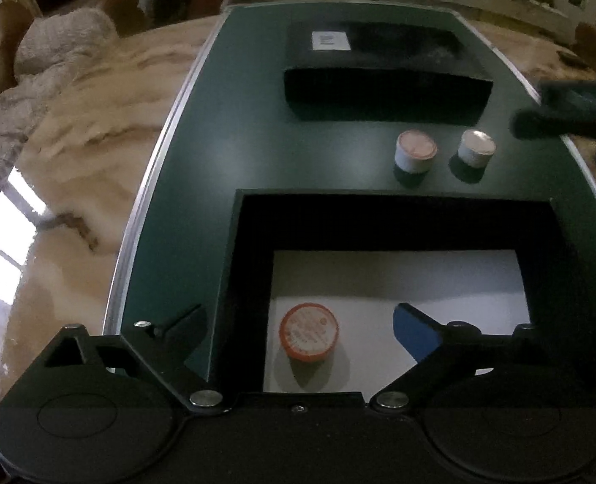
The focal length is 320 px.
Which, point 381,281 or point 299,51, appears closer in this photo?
point 381,281

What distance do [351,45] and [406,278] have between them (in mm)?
300

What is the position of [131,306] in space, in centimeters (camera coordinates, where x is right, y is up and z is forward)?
(-14.2, -5.6, 24.0)

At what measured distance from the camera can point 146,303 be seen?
241 mm

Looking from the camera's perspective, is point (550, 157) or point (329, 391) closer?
point (329, 391)

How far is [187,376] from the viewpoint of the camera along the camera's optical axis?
71 mm

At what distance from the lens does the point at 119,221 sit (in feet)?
0.977

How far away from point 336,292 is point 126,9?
152.7cm

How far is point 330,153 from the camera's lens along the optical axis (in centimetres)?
31.3

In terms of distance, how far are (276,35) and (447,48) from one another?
0.293 metres

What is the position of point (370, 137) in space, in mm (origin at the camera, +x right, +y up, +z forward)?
(78, 112, 322)

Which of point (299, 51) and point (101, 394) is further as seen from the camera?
point (299, 51)

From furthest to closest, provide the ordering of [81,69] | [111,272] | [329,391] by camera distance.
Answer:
[81,69], [111,272], [329,391]

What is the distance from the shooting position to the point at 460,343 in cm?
7.9

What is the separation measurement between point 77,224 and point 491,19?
2335 millimetres

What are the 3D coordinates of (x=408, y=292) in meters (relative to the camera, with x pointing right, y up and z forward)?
(0.085, -0.039, 0.232)

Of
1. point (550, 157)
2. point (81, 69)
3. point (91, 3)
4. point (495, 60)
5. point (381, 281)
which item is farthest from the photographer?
point (91, 3)

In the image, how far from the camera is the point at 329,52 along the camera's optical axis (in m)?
0.338

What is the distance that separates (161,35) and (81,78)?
0.687ft

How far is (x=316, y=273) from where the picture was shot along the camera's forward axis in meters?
0.245

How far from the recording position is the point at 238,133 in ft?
1.103

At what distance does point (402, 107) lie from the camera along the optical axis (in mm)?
349

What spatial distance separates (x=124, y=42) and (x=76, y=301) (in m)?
0.682
